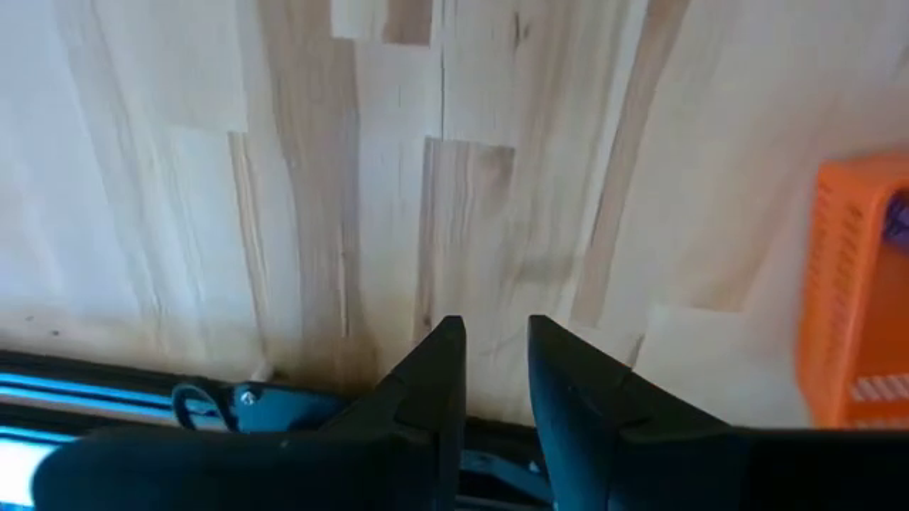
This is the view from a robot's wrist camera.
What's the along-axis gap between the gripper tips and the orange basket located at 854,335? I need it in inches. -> about 2.6 inches
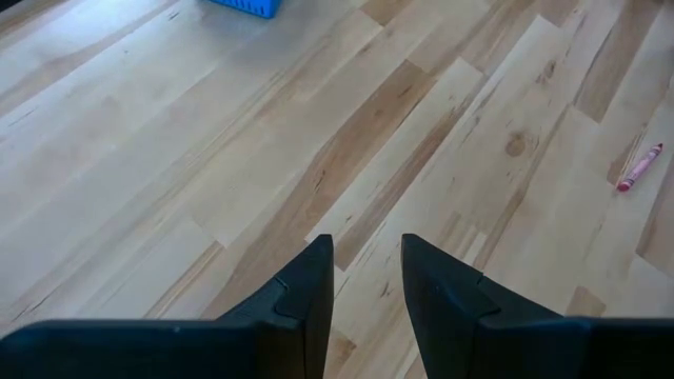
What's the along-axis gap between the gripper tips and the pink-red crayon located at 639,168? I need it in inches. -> about 10.6 inches
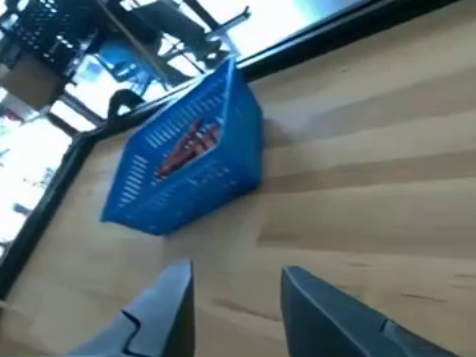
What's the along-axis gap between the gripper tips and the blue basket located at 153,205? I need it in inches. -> about 9.4 inches
